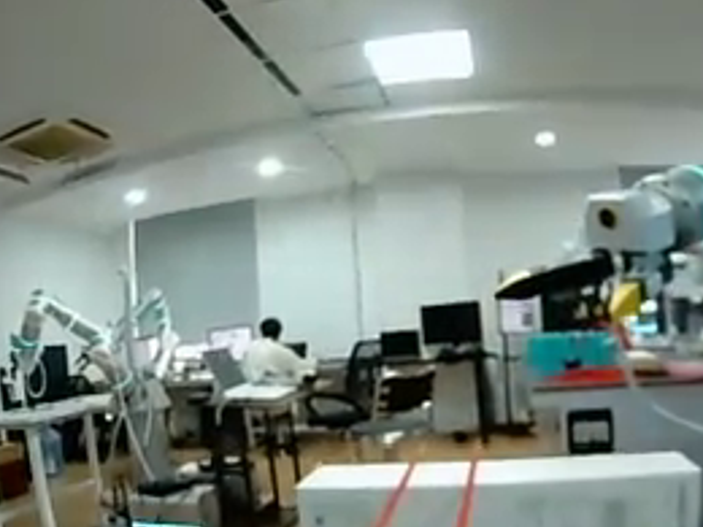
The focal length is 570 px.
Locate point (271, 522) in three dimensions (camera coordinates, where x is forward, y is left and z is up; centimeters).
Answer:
(283.0, 46.9, -135.6)

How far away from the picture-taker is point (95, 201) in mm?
5214

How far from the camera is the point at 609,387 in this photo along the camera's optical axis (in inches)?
66.98

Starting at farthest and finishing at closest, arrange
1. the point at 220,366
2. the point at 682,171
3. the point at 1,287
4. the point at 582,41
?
the point at 1,287 > the point at 582,41 > the point at 220,366 > the point at 682,171

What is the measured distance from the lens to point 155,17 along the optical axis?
262.6 cm

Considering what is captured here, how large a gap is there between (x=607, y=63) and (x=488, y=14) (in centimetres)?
100.3

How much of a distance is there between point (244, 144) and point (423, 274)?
84.84 inches

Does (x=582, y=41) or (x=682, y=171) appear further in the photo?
(x=582, y=41)

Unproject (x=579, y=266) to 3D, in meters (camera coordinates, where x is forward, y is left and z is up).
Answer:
(0.589, -0.246, 0.002)

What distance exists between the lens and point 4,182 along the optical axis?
4165mm

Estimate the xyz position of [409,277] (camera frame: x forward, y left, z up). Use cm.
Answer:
(550.1, -55.6, -13.0)

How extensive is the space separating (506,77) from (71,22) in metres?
2.660

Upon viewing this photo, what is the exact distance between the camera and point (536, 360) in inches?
83.19

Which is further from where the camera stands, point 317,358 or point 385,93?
point 317,358

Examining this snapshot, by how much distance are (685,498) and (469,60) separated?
3.374m

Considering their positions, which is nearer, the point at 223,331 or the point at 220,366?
the point at 220,366

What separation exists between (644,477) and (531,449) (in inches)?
164.04

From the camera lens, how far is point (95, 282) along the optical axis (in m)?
5.939

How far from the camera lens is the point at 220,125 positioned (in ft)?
13.688

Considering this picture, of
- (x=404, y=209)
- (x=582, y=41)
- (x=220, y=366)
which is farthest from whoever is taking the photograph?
(x=404, y=209)

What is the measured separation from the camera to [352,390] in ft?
11.272

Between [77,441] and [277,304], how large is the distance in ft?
8.083

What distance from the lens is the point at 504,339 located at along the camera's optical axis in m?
4.739
